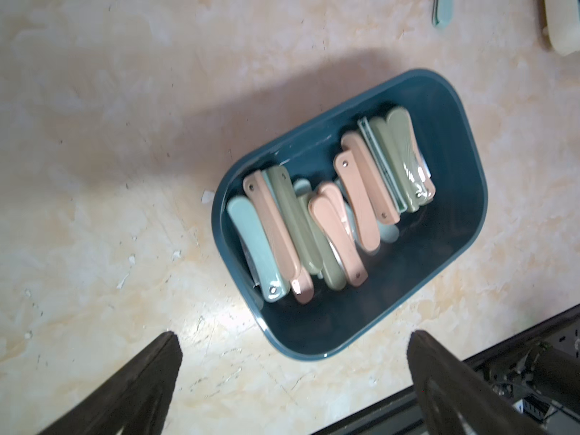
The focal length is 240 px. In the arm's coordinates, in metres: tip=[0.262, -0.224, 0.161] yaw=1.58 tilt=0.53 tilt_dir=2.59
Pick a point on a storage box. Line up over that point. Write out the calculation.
Storage box: pixel (430, 256)
Going straight down, the gripper lands at: (248, 271)
Gap right in the picture ≈ 0.176 m
Gap up in the picture ≈ 0.004 m
Picture right, in the arm's axes = (cos(yaw), sin(yaw)) = (cos(1.58), sin(1.58)) = (-0.009, 1.000)
Picture up, in the arm's axes = (-sin(yaw), cos(yaw)) = (-1.000, -0.009)
Move = gap right × picture right + gap up × picture up = 0.176 × (-0.009, 1.000) + 0.004 × (-1.000, -0.009) = (-0.006, 0.176) m
Target = tip + move = (0.262, -0.224) + (-0.006, 0.176) = (0.256, -0.048) m
Distance to move = √((-0.006)² + 0.176²) = 0.176 m
Lined up to begin with (within 0.02 m)? 0.176 ≥ 0.02, so no
